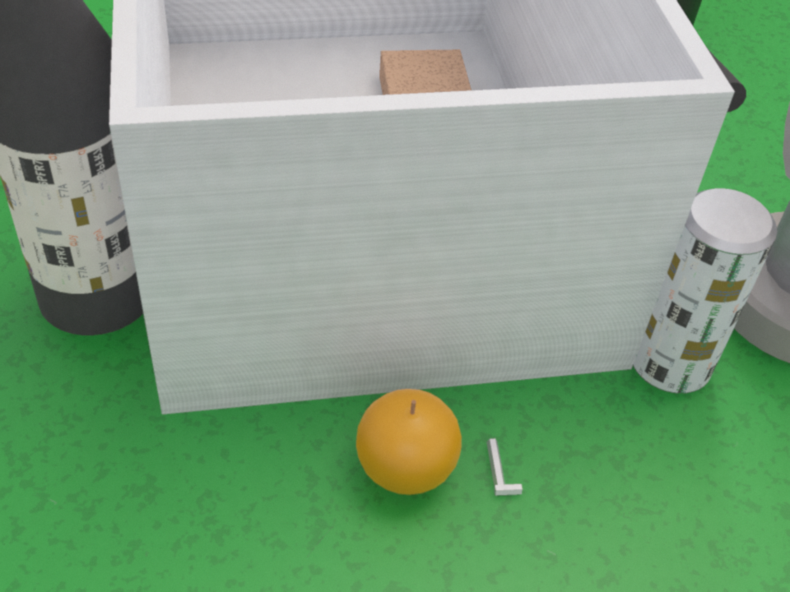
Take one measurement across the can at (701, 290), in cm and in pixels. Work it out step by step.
True size ≈ 4.7 cm
Edge pixels: (665, 277), (743, 306)
Size in the image = √((743 − 665)² + (306 − 277)²) = 83 px
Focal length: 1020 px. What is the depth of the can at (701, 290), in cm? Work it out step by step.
Distance = focal length × true size / size in the image = 1020 × 4.7 / 83 = 57.8 cm
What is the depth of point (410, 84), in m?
0.812
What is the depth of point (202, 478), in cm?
59.0
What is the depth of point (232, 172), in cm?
48.9
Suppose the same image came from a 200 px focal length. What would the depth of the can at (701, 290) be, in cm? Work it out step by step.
Distance = focal length × true size / size in the image = 200 × 4.7 / 83 = 11.3 cm
